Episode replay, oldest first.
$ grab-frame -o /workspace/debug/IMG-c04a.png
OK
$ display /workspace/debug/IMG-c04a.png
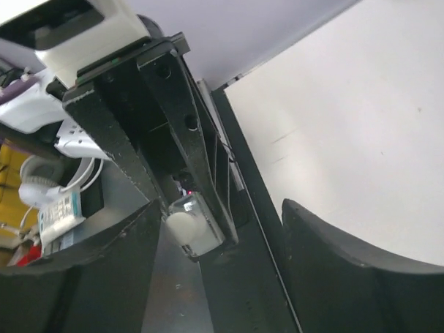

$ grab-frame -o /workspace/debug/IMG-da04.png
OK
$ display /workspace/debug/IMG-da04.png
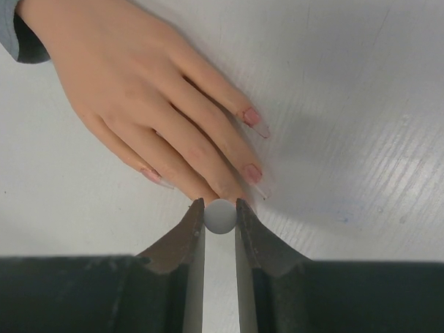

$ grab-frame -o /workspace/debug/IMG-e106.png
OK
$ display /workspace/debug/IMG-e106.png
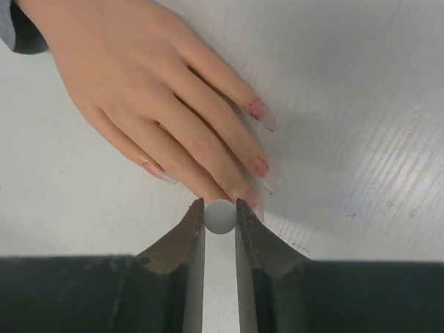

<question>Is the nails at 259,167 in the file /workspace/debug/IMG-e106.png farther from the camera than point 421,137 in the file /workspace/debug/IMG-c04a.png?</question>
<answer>no</answer>
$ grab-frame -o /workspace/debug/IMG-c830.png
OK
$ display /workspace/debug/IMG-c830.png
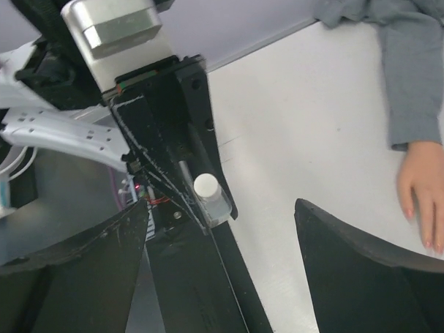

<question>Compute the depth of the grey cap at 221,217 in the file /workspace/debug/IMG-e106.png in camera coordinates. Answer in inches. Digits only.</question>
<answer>5.2</answer>
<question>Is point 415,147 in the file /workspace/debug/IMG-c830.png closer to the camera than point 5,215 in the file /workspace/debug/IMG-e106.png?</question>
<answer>no</answer>
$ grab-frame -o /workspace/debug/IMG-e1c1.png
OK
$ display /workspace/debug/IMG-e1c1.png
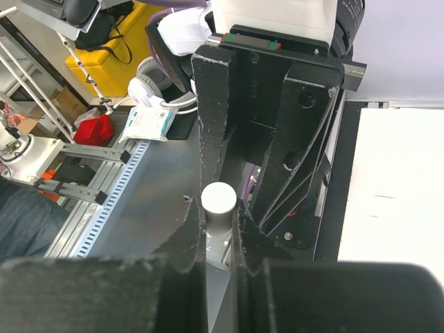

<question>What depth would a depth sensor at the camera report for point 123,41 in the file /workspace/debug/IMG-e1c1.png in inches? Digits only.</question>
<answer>89.3</answer>
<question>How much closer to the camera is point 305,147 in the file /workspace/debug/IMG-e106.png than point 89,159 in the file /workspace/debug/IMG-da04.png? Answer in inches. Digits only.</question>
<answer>2.6</answer>
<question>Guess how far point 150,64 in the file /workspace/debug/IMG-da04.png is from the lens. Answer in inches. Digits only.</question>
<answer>6.1</answer>
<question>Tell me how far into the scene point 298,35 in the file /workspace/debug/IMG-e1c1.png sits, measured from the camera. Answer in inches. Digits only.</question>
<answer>5.2</answer>
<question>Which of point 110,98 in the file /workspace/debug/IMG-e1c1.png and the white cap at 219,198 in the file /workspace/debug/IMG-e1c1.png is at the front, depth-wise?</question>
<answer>white cap at 219,198 in the file /workspace/debug/IMG-e1c1.png</answer>
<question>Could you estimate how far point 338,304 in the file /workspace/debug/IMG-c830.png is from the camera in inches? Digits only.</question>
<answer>3.7</answer>
